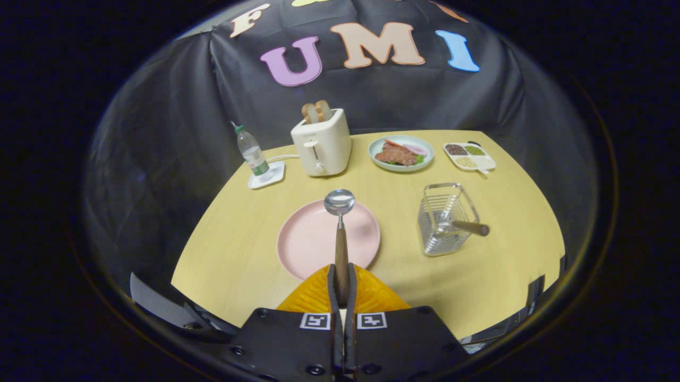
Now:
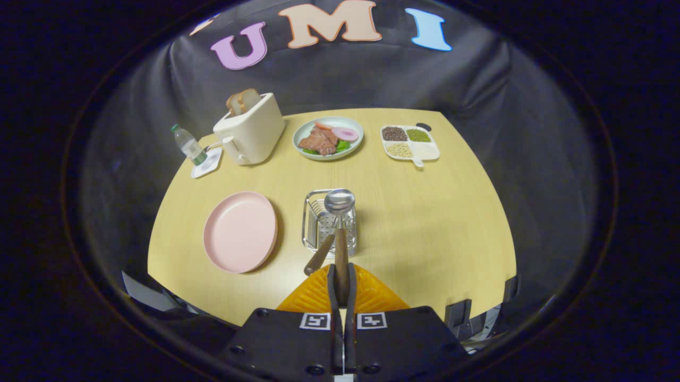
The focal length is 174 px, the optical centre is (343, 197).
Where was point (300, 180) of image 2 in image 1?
[386, 189]
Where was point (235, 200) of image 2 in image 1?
[317, 208]
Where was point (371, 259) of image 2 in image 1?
[472, 254]
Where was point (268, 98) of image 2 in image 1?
[341, 112]
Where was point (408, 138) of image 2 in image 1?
[468, 152]
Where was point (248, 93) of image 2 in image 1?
[323, 104]
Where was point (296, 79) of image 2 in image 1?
[354, 101]
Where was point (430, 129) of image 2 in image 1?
[480, 145]
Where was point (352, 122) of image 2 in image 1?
[418, 140]
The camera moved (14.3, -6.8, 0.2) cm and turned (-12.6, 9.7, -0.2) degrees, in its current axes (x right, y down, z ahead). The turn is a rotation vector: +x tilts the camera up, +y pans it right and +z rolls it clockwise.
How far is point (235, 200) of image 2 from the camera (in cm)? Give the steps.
Same point in image 1: (317, 208)
Lens distortion: too large to triangulate
Depth ≈ 37.7 cm
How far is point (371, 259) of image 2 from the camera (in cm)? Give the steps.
Same point in image 1: (472, 254)
Lens distortion: too large to triangulate
Depth ≈ 29.9 cm
